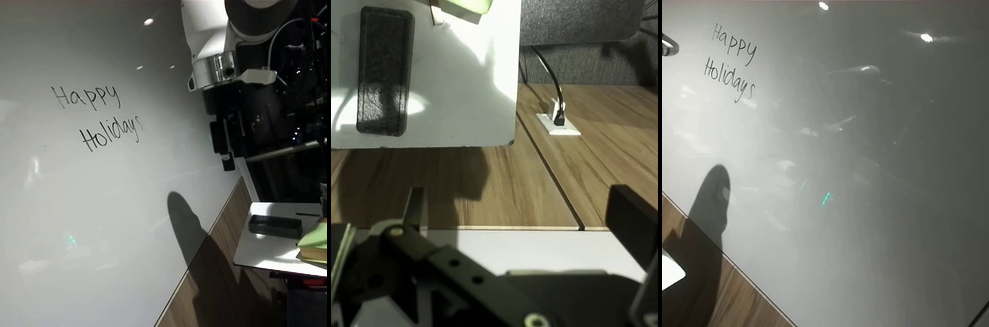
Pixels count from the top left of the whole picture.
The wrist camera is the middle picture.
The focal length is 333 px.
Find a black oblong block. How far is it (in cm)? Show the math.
Pixel: (384, 68)
Endpoints: (358, 70), (410, 73)
Apparent span = √((410 - 358)² + (73 - 70)²) = 52 px
Real span ≈ 5.6 cm
Distance = focal length × real span / apparent span = 333 × 5.6 / 52 = 35.9 cm
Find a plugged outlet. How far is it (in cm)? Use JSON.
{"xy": [558, 123], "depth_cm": 91.3}
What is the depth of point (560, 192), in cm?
61.7
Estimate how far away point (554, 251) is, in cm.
48.6
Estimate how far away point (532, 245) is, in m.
0.496
